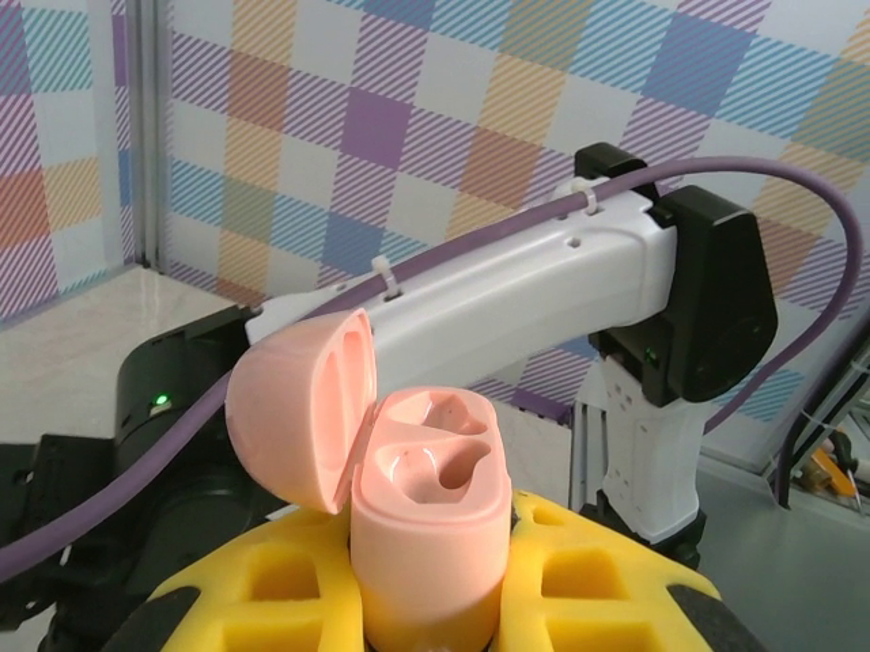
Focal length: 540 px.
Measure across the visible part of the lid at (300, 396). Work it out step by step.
Real size ≈ 2.9 cm
Endpoints: (272, 493), (324, 315)
Apparent size = √((324 − 272)² + (493 − 315)²) = 185 px
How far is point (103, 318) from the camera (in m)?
0.703
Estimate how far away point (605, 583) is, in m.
0.066
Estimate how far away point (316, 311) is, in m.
0.209
